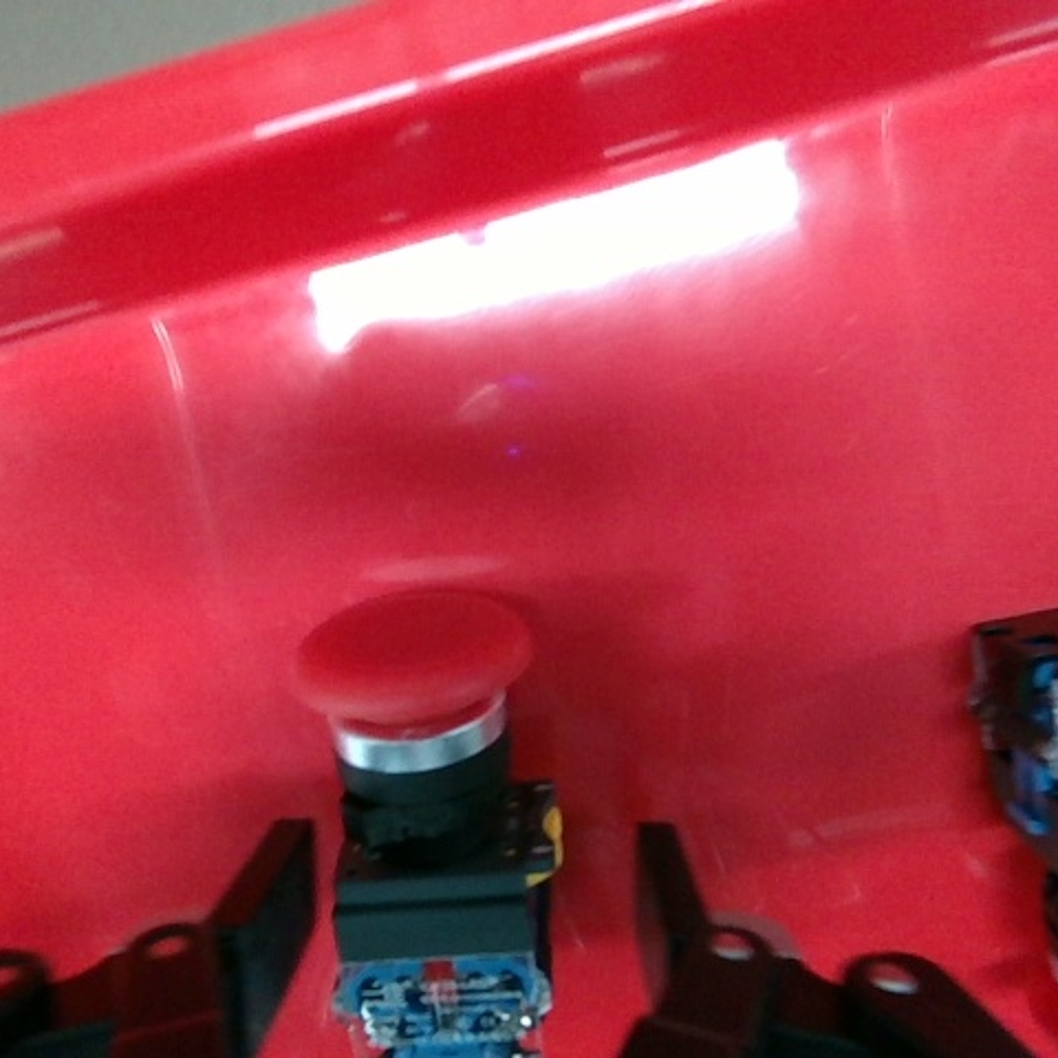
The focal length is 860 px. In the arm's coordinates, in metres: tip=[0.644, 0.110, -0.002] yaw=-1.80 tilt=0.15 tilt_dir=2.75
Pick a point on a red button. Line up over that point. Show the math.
Red button: pixel (415, 655)
Going straight down, the gripper lands at: (473, 861)
Error right in the image ≈ -0.006 m
Error up in the image ≈ 0.050 m
Image right, in the arm's axes = (cos(yaw), sin(yaw)) = (cos(-1.80), sin(-1.80)) = (-0.227, -0.974)
Image up, in the arm's axes = (-sin(yaw), cos(yaw)) = (0.974, -0.227)
Move = error right · image right + error up · image up = -0.006 · (-0.227, -0.974) + 0.050 · (0.974, -0.227) = (0.050, -0.006) m
Target = tip + move = (0.644, 0.110) + (0.050, -0.006) = (0.694, 0.104) m
Length of the move = √(0.050² + (-0.006)²) = 0.050 m
Lined up before moving (within 0.02 m)? 0.050 ≥ 0.02, so no
